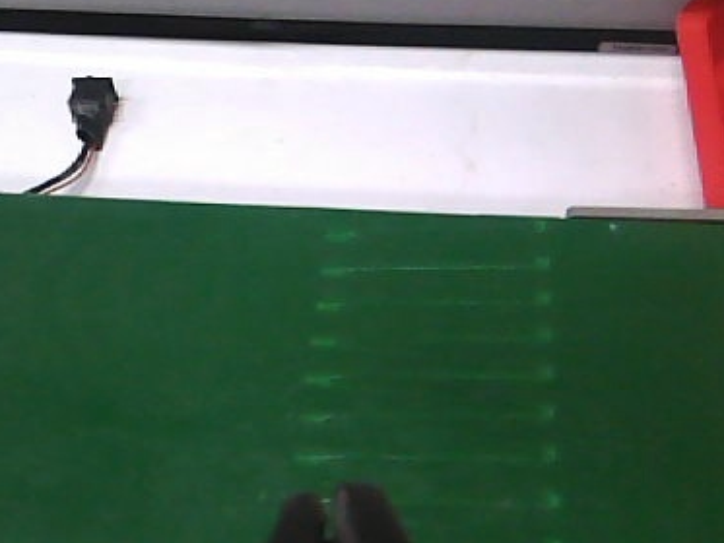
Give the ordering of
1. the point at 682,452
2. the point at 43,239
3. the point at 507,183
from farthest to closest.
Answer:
the point at 507,183
the point at 43,239
the point at 682,452

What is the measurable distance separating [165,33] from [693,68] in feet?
0.905

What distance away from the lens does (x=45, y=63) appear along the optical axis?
51.8 centimetres

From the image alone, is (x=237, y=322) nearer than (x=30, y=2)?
Yes

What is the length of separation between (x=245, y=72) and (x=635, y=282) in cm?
26.0

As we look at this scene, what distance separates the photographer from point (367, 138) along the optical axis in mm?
476

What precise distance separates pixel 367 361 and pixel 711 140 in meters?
0.203

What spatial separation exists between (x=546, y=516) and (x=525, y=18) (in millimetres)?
304

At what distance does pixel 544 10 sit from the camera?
1.640 ft

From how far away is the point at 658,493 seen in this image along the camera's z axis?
284mm

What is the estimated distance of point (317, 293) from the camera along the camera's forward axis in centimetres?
33.1

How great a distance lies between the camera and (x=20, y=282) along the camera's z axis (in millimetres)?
337

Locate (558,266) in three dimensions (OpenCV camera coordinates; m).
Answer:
(0.068, -0.002, 0.334)

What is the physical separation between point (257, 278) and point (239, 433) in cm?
6.1

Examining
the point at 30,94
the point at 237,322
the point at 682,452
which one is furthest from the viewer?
the point at 30,94

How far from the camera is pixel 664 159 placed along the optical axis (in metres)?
0.460

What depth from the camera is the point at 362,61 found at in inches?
20.08

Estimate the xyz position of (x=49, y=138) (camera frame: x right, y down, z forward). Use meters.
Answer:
(-0.159, -0.067, 0.484)

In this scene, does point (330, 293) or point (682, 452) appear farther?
point (330, 293)

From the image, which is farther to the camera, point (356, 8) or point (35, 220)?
point (356, 8)

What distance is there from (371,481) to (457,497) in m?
0.026

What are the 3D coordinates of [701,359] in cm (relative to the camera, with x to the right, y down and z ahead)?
(10.8, 2.8, 31.0)

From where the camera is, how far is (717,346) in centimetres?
31.3
